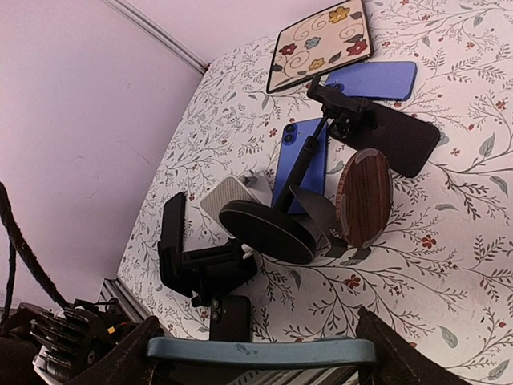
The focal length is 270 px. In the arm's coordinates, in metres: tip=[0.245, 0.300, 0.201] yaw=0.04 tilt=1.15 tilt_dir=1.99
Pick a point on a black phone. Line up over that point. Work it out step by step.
Black phone: pixel (230, 310)
Where the gripper would land: (390, 327)
Gap right in the image ≈ -0.196 m
Gap up in the image ≈ 0.044 m
Image right, in the arm's axes = (cos(yaw), sin(yaw)) = (cos(0.04), sin(0.04)) = (0.999, 0.040)
Image up, in the arm's axes = (-sin(yaw), cos(yaw)) = (-0.040, 0.999)
Move = gap right · image right + gap up · image up = -0.196 · (0.999, 0.040) + 0.044 · (-0.040, 0.999) = (-0.198, 0.036) m
Target = tip + move = (0.245, 0.300) + (-0.198, 0.036) = (0.047, 0.336) m
Length of the move = √((-0.198)² + 0.036²) = 0.201 m
Lined up to begin with (within 0.02 m)? 0.201 ≥ 0.02, so no
